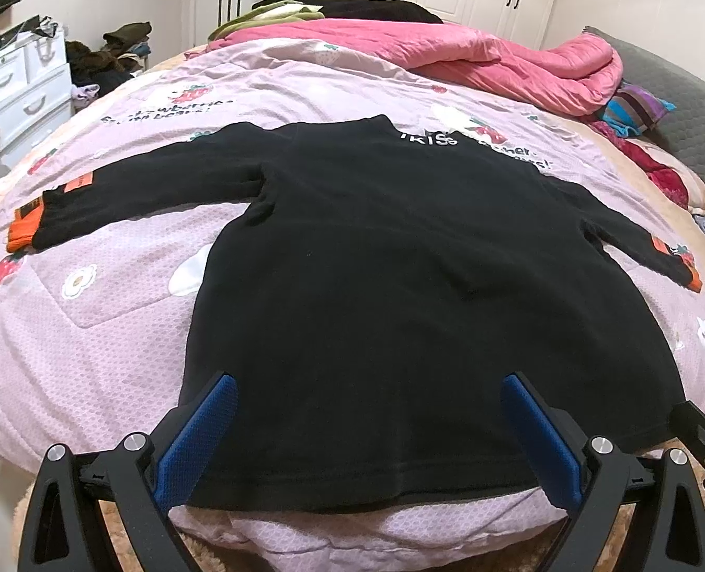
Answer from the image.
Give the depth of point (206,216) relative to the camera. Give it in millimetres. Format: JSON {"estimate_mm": 262}
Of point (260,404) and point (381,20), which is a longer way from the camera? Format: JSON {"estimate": "point (381,20)"}
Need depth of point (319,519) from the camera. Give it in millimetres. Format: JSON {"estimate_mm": 137}
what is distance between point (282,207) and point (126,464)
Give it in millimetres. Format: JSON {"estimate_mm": 240}
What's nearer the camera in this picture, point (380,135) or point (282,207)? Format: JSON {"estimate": "point (282,207)"}
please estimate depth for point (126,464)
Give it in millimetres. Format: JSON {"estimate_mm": 55}
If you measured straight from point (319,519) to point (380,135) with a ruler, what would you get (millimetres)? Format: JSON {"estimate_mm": 435}
